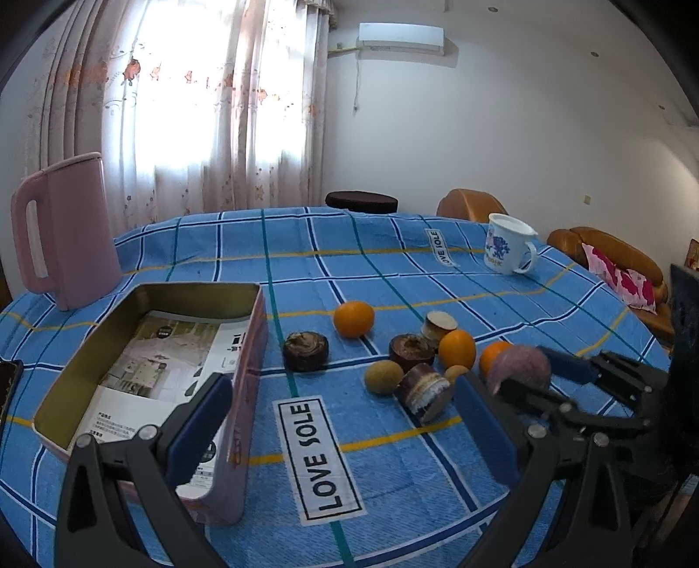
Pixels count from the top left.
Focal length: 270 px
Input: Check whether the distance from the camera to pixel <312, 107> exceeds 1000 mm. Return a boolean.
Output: True
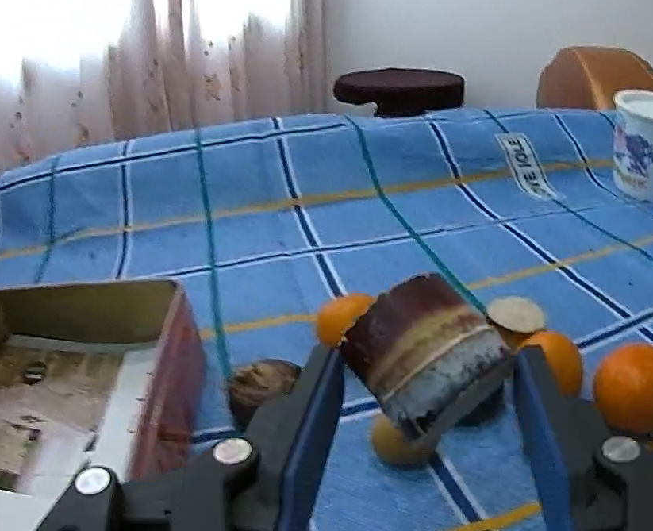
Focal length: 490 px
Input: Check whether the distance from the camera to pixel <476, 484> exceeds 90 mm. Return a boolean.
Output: True
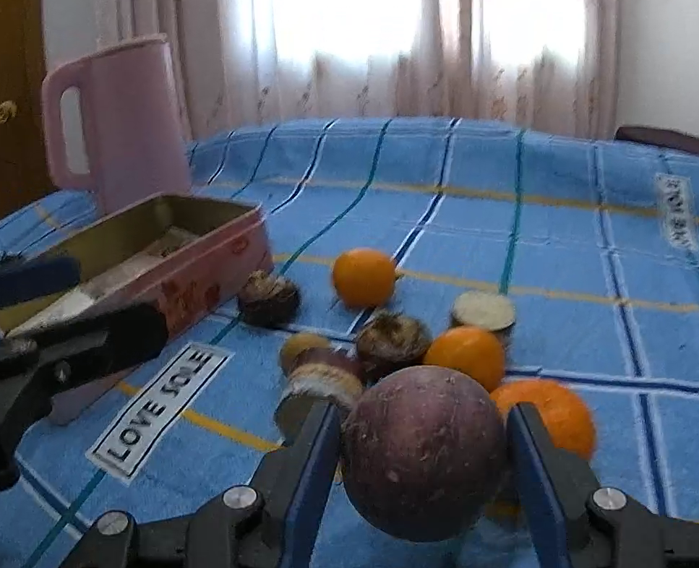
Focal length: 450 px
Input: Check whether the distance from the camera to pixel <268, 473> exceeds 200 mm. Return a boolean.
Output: False
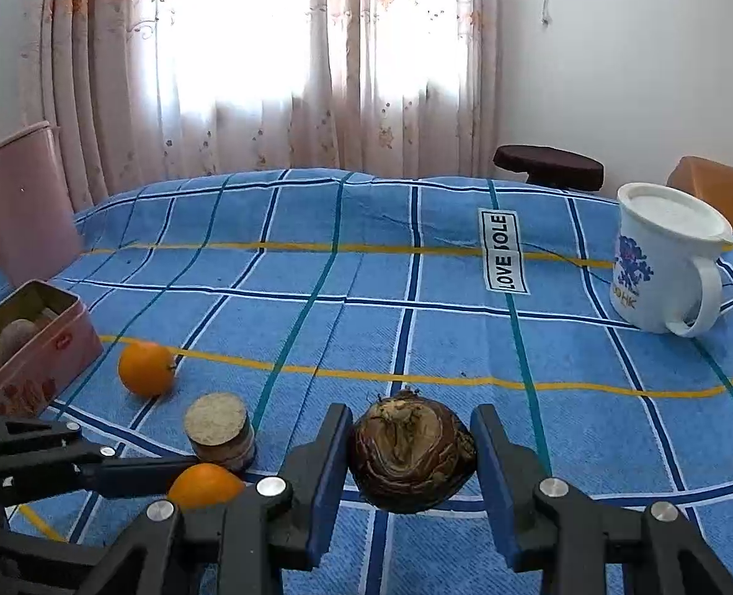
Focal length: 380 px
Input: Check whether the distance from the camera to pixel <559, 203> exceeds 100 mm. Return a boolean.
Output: True
